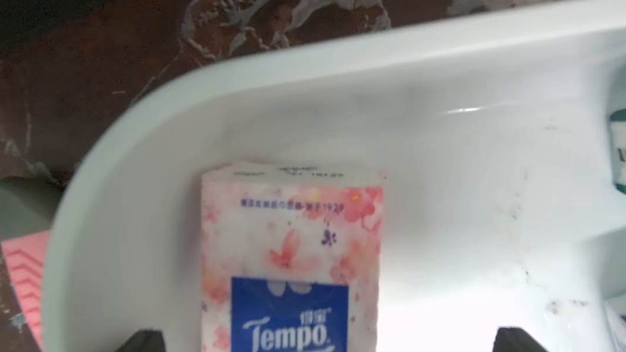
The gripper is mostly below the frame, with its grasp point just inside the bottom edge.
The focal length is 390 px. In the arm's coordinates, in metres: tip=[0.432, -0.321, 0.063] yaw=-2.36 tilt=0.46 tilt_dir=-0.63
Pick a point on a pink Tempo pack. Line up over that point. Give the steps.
Pink Tempo pack: pixel (291, 319)
Spot straight below the gripper: (330, 322)
Offset right in the picture ≈ -0.011 m
Offset up in the picture ≈ -0.001 m
Picture right, in the arm's axes = (cos(yaw), sin(yaw)) = (cos(-2.36), sin(-2.36)) = (-0.710, -0.704)
Picture up, in the arm's axes = (-sin(yaw), cos(yaw)) = (0.704, -0.710)
Move = offset right * picture right + offset up * picture up = -0.011 * (-0.710, -0.704) + (-0.001) * (0.704, -0.710) = (0.007, 0.008) m
New position = tip + move = (0.432, -0.321) + (0.007, 0.008) = (0.439, -0.313) m
Distance to move = sqrt(0.007^2 + 0.008^2) = 0.011 m
Lined up before the move (within 0.02 m)? 0.011 < 0.02, so yes
